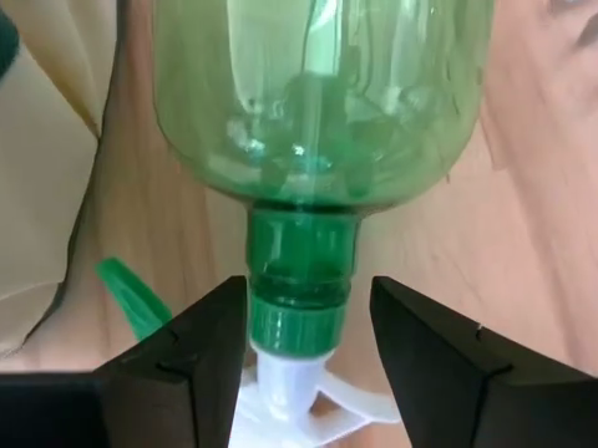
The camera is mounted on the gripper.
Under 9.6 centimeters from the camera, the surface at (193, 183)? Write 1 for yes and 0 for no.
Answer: 0
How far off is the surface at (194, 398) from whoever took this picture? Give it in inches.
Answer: Approx. 2.4 inches.
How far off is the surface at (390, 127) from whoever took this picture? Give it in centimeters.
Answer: Approx. 9.1 centimeters.
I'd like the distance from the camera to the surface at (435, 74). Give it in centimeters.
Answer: Approx. 9.4 centimeters.
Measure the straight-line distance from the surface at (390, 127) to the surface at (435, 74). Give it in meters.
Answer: Approx. 0.017 meters.
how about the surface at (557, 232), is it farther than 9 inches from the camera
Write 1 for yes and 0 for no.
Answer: 0
